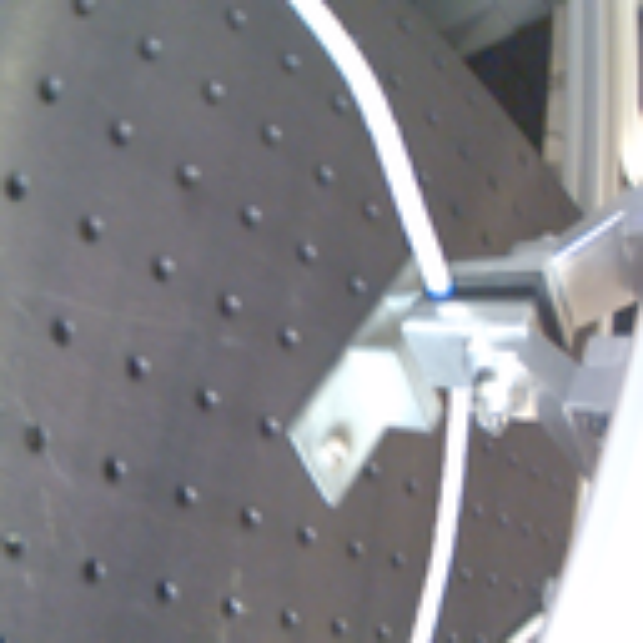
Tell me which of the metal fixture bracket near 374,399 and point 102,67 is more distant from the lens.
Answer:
the metal fixture bracket near 374,399
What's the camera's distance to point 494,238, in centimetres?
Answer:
26.4 centimetres
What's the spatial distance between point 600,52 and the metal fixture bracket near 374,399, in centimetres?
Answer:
32.1 centimetres
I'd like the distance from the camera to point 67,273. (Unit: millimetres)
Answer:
145 millimetres
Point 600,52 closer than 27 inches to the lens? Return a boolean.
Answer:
true
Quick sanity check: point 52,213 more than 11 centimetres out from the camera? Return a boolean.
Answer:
true
